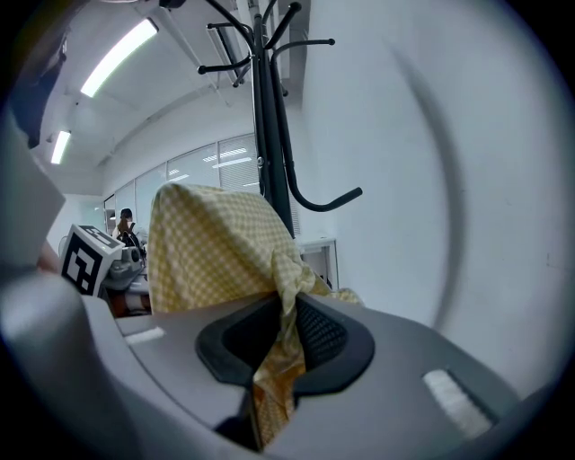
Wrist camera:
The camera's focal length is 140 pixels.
In the real scene, pixel (334, 147) and the coat stand @ (269, 118) are separated by 91 centimetres, point to point.
In the real scene, pixel (232, 157) and pixel (393, 216) are separated by 210 centimetres, point to point.
In the real scene, pixel (195, 176) and pixel (231, 159) are separated by 67 centimetres, point to point.
In the real scene, pixel (405, 178) and pixel (206, 145) are separated by 252 centimetres, point to point.
From the lens, the coat stand @ (269, 118) is about 17 centimetres away.
The camera is separated from pixel (405, 178) by 36 centimetres.
